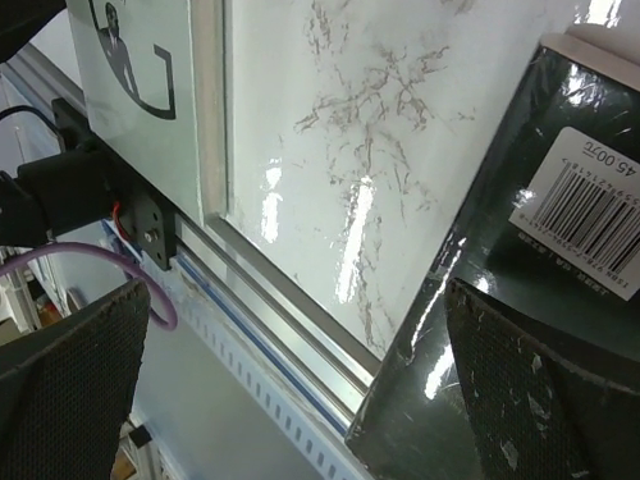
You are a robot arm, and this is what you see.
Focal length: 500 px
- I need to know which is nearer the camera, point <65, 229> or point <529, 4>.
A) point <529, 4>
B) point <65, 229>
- A)
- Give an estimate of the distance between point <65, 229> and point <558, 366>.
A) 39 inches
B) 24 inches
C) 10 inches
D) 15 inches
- D)
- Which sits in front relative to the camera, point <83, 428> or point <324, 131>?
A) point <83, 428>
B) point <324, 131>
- A)
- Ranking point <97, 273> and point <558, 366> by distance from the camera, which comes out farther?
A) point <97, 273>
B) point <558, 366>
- A)
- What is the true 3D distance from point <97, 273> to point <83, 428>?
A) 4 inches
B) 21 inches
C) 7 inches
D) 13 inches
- B)
